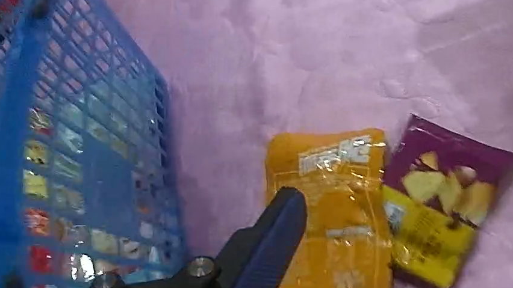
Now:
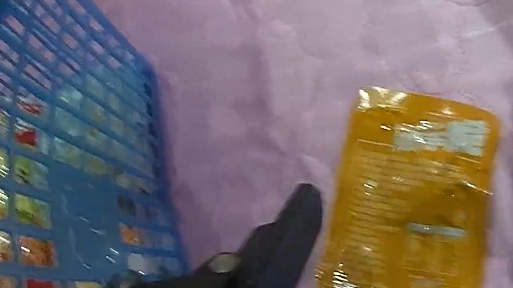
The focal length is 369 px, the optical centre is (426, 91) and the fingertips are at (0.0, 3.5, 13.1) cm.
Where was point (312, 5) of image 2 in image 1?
[302, 26]
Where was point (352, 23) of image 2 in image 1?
[335, 40]
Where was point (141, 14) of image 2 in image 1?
[152, 31]
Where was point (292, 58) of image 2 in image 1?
[284, 70]
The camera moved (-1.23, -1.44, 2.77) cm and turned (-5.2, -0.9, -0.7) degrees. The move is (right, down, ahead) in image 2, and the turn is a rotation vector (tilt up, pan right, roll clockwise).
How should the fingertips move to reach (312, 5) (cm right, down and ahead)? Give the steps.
In image 1: (302, 26)
Lens distortion: small
Corrected for the turn = (302, 26) rotated by (5.2, 0.9, 0.7) degrees = (307, -10)
Shift in y = -10 − 5 = -15 px
Pixels from centre = -10 − 91 = -101 px
Depth = (focal length × move down − pixels from centre × move ahead) ÷ shift = (369 × (-1.44) − (-101) × 2.77) ÷ (-15) = (-531.36 − (-279.77)) ÷ (-15) = -251.59 ÷ (-15) = 16.8 cm
Right of the camera ≈ -5.4 cm
Down from the camera ≈ -4.1 cm
Offset = (right, down, depth) − fingertips = (-5.4, -4.1, 16.8) − (0.0, 3.5, 13.1) = (-5.4, -7.6, 3.7) cm
Would closing now pinch that exact spot? no
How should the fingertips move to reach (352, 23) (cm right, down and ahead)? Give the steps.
In image 1: (335, 40)
Lens distortion: small
Corrected for the turn = (335, 40) rotated by (5.2, 0.9, 0.7) degrees = (340, 5)
Shift in y = 5 − 23 = -18 px
Pixels from centre = 5 − 91 = -86 px
Depth = (focal length × move down − pixels from centre × move ahead) ÷ shift = (369 × (-1.44) − (-86) × 2.77) ÷ (-18) = (-531.36 − (-238.22)) ÷ (-18) = -293.14 ÷ (-18) = 16.3 cm
Right of the camera ≈ -3.4 cm
Down from the camera ≈ -3.1 cm
Offset = (right, down, depth) − fingertips = (-3.4, -3.1, 16.3) − (0.0, 3.5, 13.1) = (-3.4, -6.6, 3.2) cm
Would closing now pinch that exact spot? no
